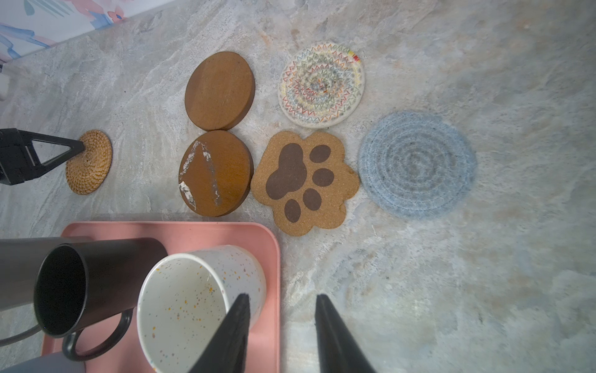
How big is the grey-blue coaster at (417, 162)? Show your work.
True size: about 10.1 cm
Edge pixels: (380, 206), (449, 126)
Apparent size = sqrt((449 - 380)^2 + (206 - 126)^2) = 106 px
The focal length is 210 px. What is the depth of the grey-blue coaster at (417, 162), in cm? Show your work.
Distance = focal length * true size / apparent size = 210 * 10.1 / 106 = 20.0 cm
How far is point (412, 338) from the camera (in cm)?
19.8
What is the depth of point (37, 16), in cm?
42.0
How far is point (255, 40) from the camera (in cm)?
30.1
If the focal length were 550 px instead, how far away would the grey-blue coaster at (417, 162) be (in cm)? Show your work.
Distance = focal length * true size / apparent size = 550 * 10.1 / 106 = 52.4 cm
